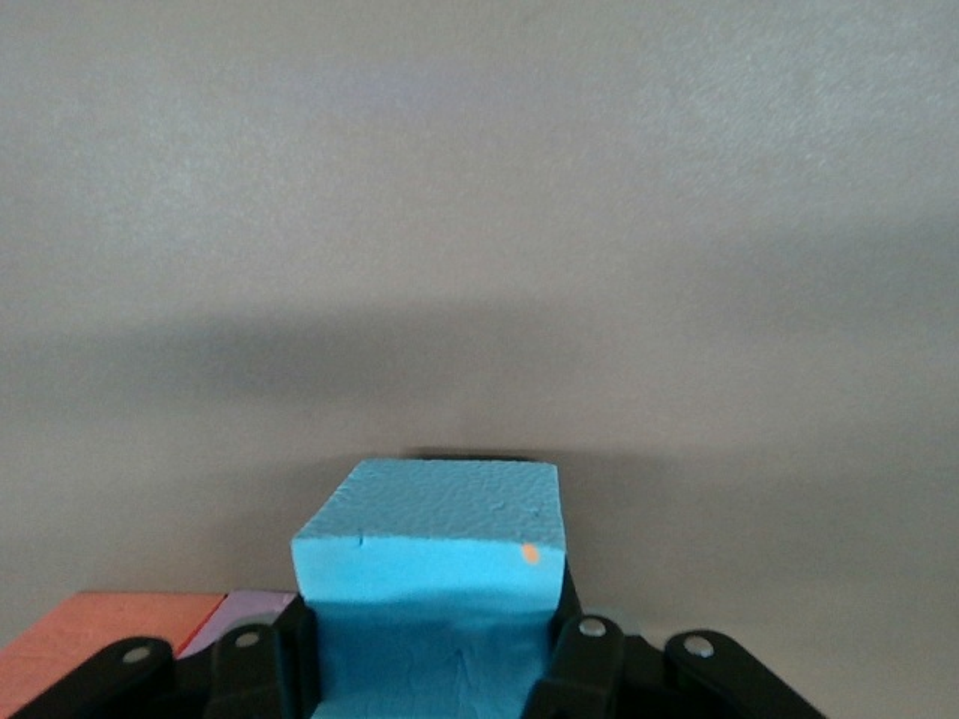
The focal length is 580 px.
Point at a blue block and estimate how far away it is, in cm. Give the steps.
Location: (430, 560)
Endpoints: (300, 589), (561, 589)
Span in the image = 561 − 300 = 261 px
Physical span ≈ 5.4 cm
Depth = focal length × physical span ÷ span in the image = 580 × 5.4 ÷ 261 = 12.0 cm
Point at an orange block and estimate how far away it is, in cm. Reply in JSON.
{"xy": [92, 620], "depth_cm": 20.4}
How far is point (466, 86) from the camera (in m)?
0.162
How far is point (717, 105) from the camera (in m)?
0.157
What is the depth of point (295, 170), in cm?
17.3
